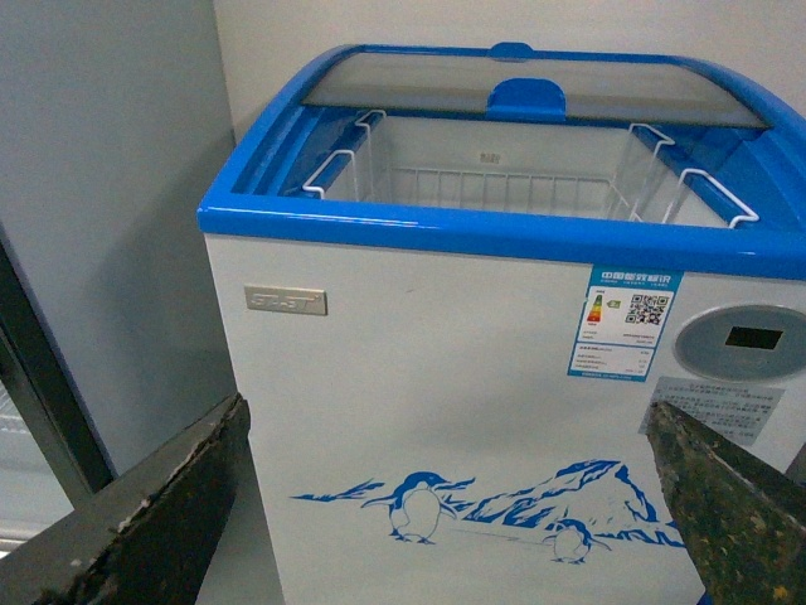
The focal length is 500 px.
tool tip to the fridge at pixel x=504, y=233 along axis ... 264 mm
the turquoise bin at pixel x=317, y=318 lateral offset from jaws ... Not in view
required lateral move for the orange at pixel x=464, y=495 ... Not found
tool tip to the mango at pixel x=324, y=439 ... Not visible
